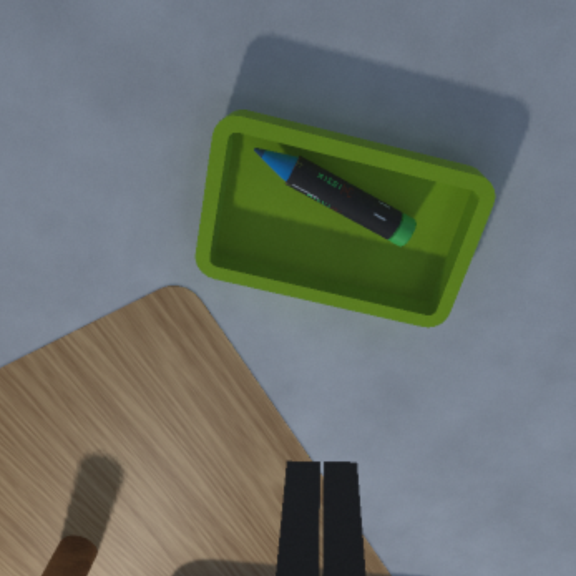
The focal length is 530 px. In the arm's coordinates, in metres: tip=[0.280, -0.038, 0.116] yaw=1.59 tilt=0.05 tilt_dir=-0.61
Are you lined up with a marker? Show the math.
Marker: at (341, 196)
Going straight down, the gripper lands at: (333, 231)
Gap right in the image ~ 0.003 m
Gap up in the image ~ 0.023 m
Image right, in the arm's axes = (cos(yaw), sin(yaw)) = (cos(1.59), sin(1.59)) = (-0.019, 1.000)
Image up, in the arm's axes = (-sin(yaw), cos(yaw)) = (-1.000, -0.019)
Move = gap right * image right + gap up * image up = 0.003 * (-0.019, 1.000) + 0.023 * (-1.000, -0.019) = (-0.023, 0.003) m
New position = tip + move = (0.280, -0.038) + (-0.023, 0.003) = (0.257, -0.035) m
Distance to move = sqrt((-0.023)**2 + 0.003**2) = 0.023 m
Lined up (within 0.02 m)? 0.023 >= 0.02, so no
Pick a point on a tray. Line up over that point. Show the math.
Tray: at (326, 243)
Going straight down, the gripper lands at: (333, 231)
Gap right in the image ~ -0.003 m
Gap up in the image ~ -0.007 m
Image right, in the arm's axes = (cos(yaw), sin(yaw)) = (cos(1.59), sin(1.59)) = (-0.019, 1.000)
Image up, in the arm's axes = (-sin(yaw), cos(yaw)) = (-1.000, -0.019)
Move = gap right * image right + gap up * image up = -0.003 * (-0.019, 1.000) + (-0.007) * (-1.000, -0.019) = (0.007, -0.003) m
New position = tip + move = (0.280, -0.038) + (0.007, -0.003) = (0.287, -0.041) m
Distance to move = sqrt(0.007**2 + (-0.003)**2) = 0.008 m
Already lined up (within 0.02 m)? 0.008 < 0.02, so yes
